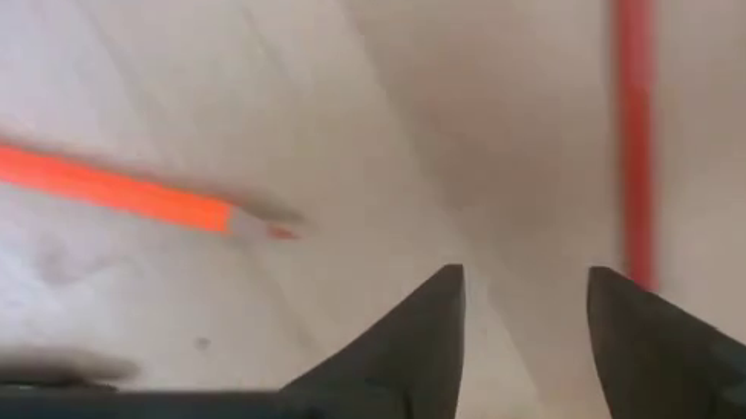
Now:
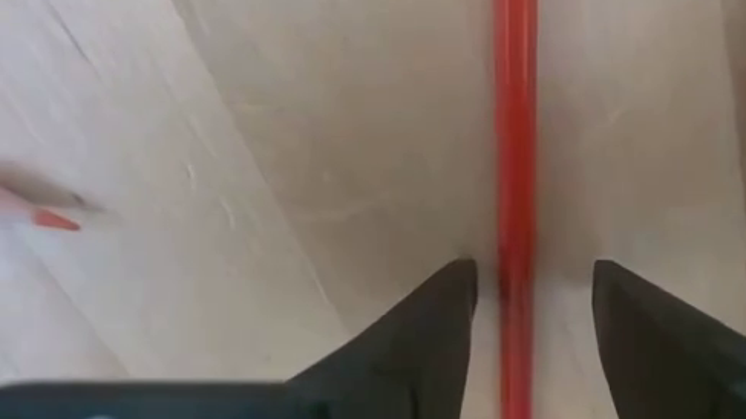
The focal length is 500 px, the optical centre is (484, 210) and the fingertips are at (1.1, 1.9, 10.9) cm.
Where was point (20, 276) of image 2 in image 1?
[255, 287]
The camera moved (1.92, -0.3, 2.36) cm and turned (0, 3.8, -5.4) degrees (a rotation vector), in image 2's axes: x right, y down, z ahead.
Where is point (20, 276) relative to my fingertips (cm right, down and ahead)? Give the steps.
Match in image 1: (255, 287)
Lens distortion: small
Without the rotation = (255, 287) rotated by (0, -3.8, 5.4) degrees = (207, 265)
Parallax in x = 207 - 20 = 187 px
Pixels from centre = 207 - 484 = -277 px
Depth = (focal length · move right - pixels from centre · move ahead) / parallax = (500 · 1.92 - (-277) · 2.36) / 187 = (960 - (-653.72)) / 187 = 1613.72 / 187 = 8.6 cm
Right of the camera = (x - centre x) · depth / focal length = (20 - 484) · 8.6 / 500 = -8.0 cm
Down from the camera = (y - centre y) · depth / focal length = (276 - 210) · 8.6 / 500 = 1.1 cm
From the fingertips = (right, down, depth) - fingertips = (-8.0, 1.1, 8.6) - (1.1, 1.9, 10.9) = (-9.1, -0.8, -2.3) cm
If I closed now, would that point be between the fingertips? no
